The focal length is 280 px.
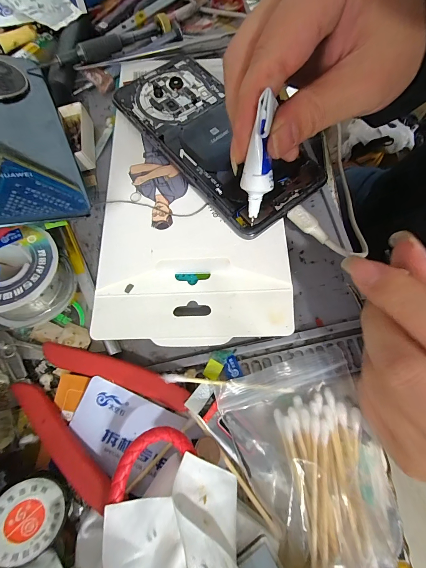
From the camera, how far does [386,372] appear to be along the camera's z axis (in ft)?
0.368

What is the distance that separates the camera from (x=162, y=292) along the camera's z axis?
0.169m

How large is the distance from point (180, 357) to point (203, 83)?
205 mm

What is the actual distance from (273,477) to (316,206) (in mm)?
166

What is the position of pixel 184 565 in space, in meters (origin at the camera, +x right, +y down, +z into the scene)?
(-0.011, 0.110, 0.107)

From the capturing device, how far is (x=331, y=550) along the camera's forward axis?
0.121m

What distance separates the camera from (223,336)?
0.504 feet

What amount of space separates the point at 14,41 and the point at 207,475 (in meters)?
0.345

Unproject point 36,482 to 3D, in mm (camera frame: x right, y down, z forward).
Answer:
(-82, 92, 128)

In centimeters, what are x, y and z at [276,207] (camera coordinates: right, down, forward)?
(4.1, -4.9, 17.5)

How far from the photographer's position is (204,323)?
158 millimetres

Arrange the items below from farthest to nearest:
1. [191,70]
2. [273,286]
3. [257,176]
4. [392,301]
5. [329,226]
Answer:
[191,70] > [329,226] > [273,286] > [257,176] > [392,301]

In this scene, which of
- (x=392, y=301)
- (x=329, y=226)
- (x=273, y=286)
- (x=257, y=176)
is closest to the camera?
(x=392, y=301)

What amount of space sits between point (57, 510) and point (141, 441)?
0.177ft

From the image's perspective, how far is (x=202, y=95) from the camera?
0.684 feet

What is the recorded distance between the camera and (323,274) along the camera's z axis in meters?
0.178

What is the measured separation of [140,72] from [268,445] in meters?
0.289

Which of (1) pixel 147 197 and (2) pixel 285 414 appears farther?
(1) pixel 147 197

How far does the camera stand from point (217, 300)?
16.6 centimetres

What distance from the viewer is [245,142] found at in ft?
0.456

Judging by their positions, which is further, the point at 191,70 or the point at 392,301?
the point at 191,70

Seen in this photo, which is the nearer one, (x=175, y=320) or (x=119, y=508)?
(x=119, y=508)

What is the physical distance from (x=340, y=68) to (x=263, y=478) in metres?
0.205
